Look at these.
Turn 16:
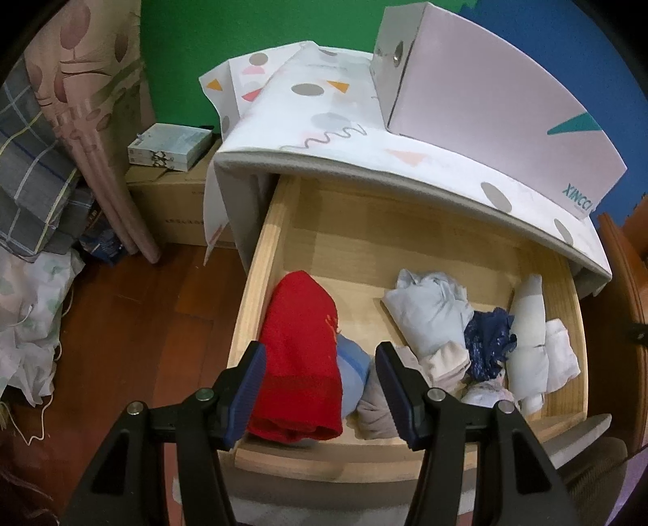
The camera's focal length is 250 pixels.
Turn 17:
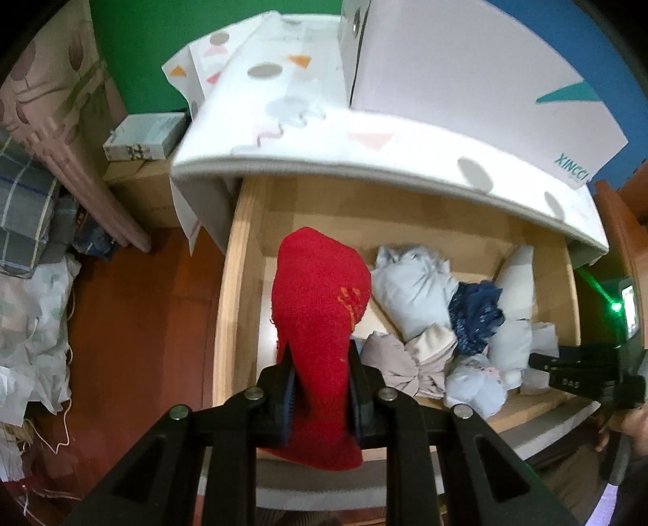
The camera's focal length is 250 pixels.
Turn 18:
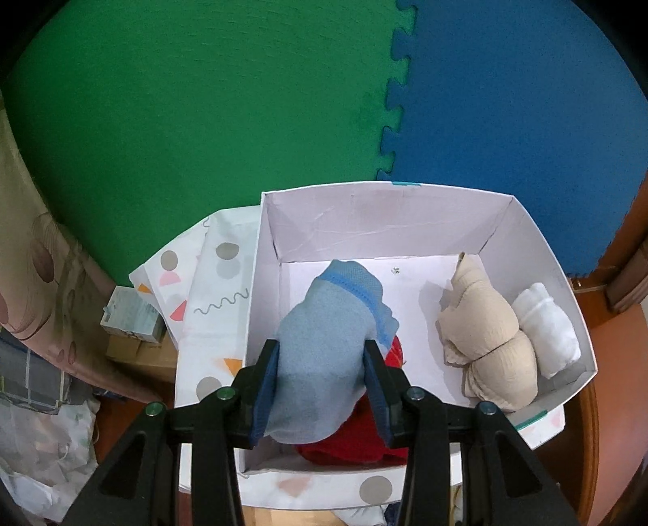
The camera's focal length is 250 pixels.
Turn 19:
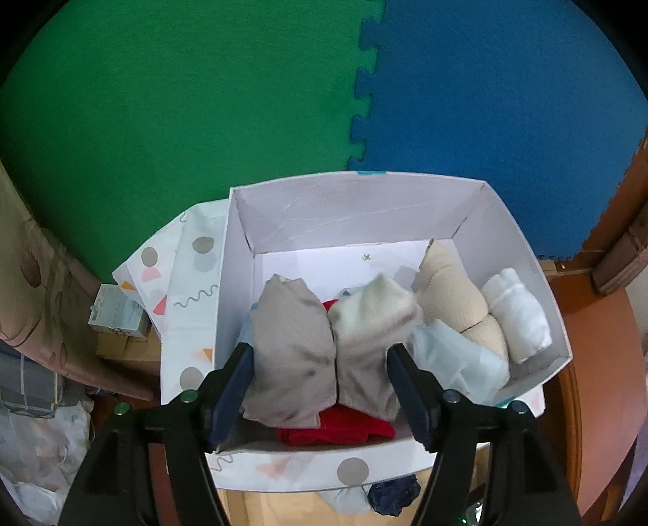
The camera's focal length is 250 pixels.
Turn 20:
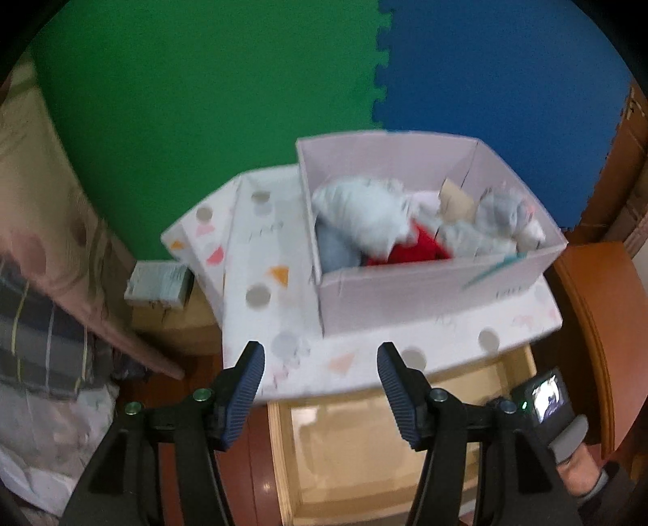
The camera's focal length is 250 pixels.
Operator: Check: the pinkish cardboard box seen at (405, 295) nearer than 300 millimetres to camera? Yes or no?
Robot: Yes
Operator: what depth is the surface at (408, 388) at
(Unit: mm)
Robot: 79
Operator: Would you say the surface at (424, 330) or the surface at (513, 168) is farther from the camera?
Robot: surface at (513, 168)
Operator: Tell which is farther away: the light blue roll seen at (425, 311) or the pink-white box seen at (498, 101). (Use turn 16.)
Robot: light blue roll
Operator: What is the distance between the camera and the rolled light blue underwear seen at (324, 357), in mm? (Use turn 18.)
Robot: 103
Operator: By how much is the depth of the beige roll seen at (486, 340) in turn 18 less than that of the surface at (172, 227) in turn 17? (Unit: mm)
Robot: 409
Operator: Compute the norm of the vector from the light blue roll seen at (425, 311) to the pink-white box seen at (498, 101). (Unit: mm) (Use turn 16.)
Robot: 199
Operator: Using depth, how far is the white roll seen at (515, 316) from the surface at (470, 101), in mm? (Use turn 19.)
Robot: 322
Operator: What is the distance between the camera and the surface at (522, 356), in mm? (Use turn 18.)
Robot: 155
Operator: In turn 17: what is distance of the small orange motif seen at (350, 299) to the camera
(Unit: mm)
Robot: 112
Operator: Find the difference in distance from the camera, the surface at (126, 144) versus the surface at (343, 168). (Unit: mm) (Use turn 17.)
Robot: 221
